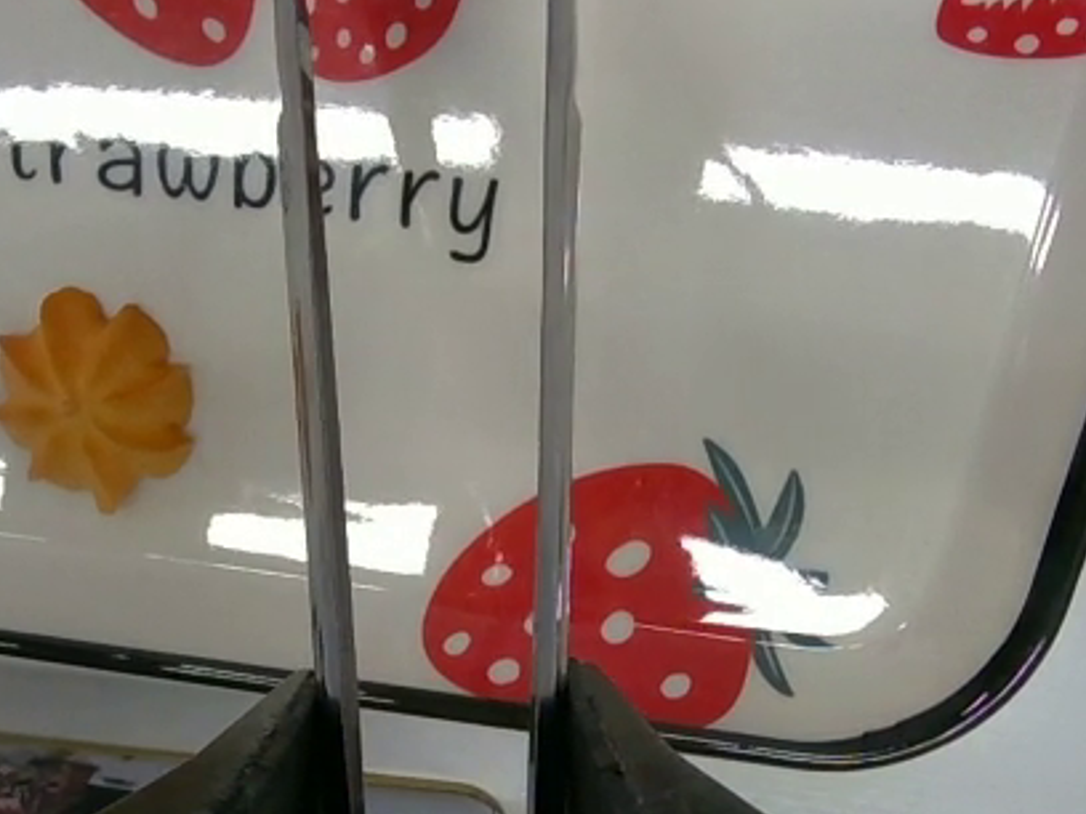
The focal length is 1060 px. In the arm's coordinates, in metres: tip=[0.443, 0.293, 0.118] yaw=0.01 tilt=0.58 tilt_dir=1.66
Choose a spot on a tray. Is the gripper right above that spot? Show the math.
Tray: at (908, 155)
Spot straight below the gripper: (479, 538)
Offset right in the picture ≈ 0.082 m
Offset up in the picture ≈ 0.076 m
Picture right, in the arm's axes = (cos(yaw), sin(yaw)) = (cos(0.01), sin(0.01)) = (1.000, 0.010)
Picture up, in the arm's axes = (-sin(yaw), cos(yaw)) = (-0.010, 1.000)
Move = offset right × picture right + offset up × picture up = 0.082 × (1.000, 0.010) + 0.076 × (-0.010, 1.000) = (0.081, 0.077) m
Target = tip + move = (0.443, 0.293) + (0.081, 0.077) = (0.524, 0.370) m
Distance to move = √(0.081² + 0.077²) = 0.112 m
Lined up (within 0.02 m)? 0.112 ≥ 0.02, so no
